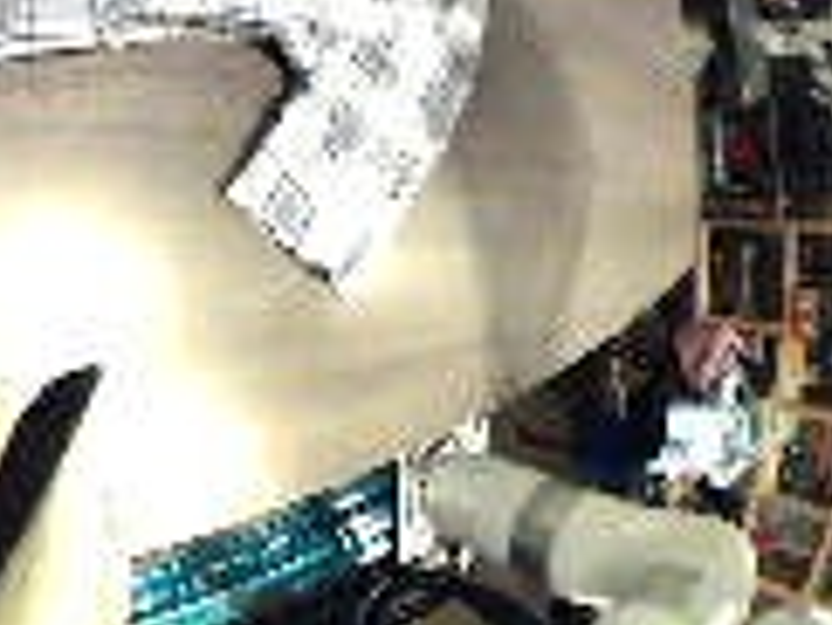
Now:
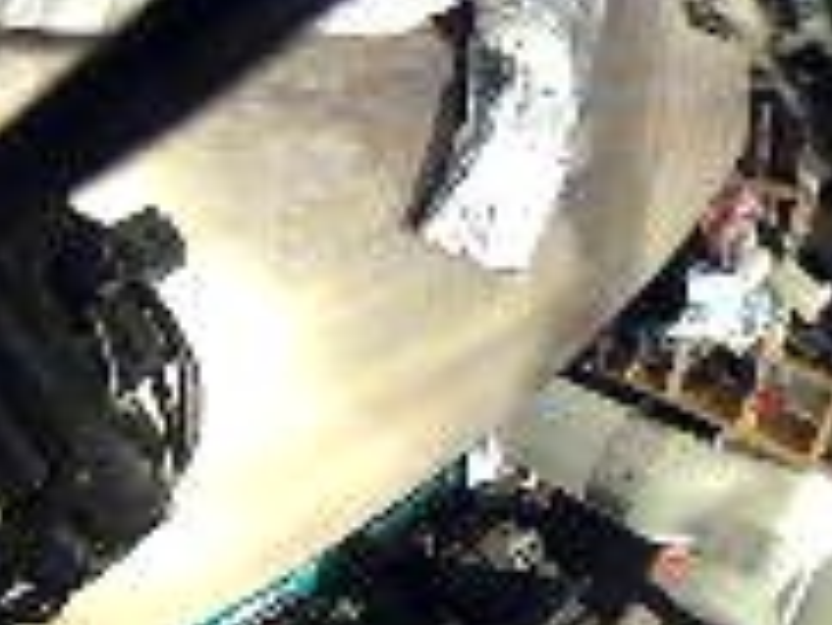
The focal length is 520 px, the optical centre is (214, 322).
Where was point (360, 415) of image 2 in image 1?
[245, 393]
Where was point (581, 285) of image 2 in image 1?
[478, 338]
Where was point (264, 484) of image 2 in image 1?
[154, 431]
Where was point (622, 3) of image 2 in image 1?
[509, 102]
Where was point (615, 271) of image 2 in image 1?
[521, 336]
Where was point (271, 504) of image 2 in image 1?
[160, 455]
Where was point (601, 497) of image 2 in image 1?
[522, 556]
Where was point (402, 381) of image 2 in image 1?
[284, 373]
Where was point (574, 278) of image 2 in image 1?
[469, 329]
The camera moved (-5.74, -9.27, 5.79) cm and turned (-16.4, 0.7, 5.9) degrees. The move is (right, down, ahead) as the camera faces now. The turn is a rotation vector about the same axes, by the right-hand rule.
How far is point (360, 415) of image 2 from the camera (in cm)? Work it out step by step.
Same point in image 1: (245, 393)
Lens distortion: small
With the camera's turn undone = (245, 393) rotated by (16.4, -0.7, -5.9) degrees = (238, 240)
Disparity in y = 240 - 415 = -175 px
Pixels from centre = 240 - 322 = -82 px
Depth = (focal length * move down - pixels from centre * move ahead) / disparity = (520 * (-9.27) - (-82) * 5.79) / (-175) = (-4820.4 - (-474.78)) / (-175) = -4345.62 / (-175) = 24.8 cm
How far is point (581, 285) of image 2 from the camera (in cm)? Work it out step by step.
Same point in image 1: (478, 338)
Lens distortion: too large to triangulate
Depth ~ 32.0 cm
